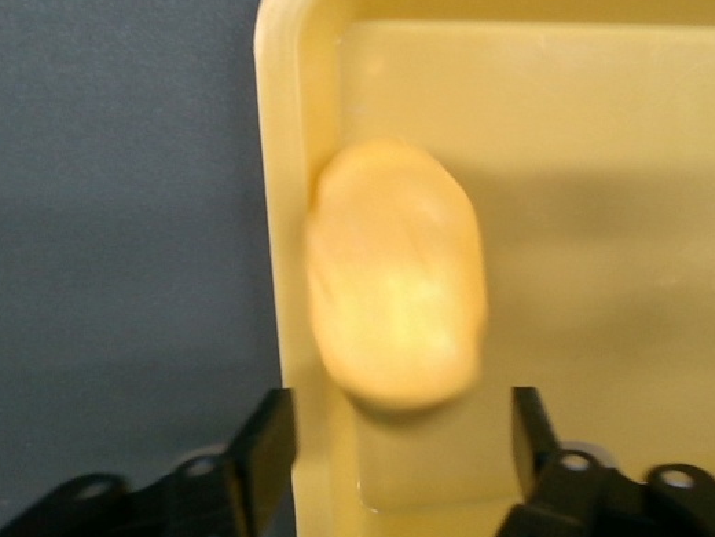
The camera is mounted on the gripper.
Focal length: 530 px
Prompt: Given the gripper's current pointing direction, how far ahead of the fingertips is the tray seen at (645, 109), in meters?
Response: 0.064 meters

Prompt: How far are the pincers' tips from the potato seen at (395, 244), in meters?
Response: 0.060 meters

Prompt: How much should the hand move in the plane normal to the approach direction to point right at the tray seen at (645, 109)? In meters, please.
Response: 0.096 meters to the right / 0.108 meters up

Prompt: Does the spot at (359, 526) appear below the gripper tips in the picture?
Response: yes

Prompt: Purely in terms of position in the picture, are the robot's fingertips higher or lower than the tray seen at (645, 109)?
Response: lower

